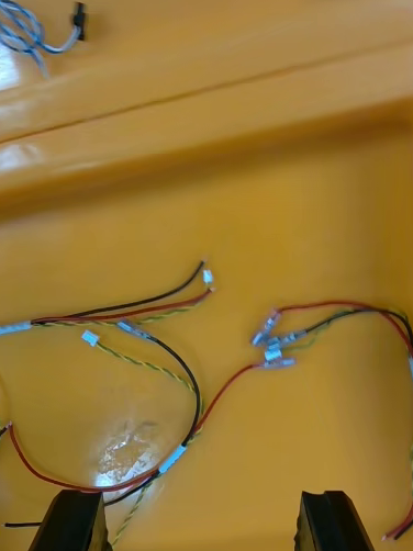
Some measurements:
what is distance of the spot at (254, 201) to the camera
Depth: 208 millimeters.

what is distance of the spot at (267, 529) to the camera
Depth: 260 millimeters.

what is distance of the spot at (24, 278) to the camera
Depth: 226 millimeters.

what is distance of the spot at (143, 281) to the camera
Depth: 222 millimeters.

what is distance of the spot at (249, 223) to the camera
Depth: 211 millimeters.

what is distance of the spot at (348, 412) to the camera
Depth: 234 millimeters.

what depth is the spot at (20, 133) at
144 millimeters.

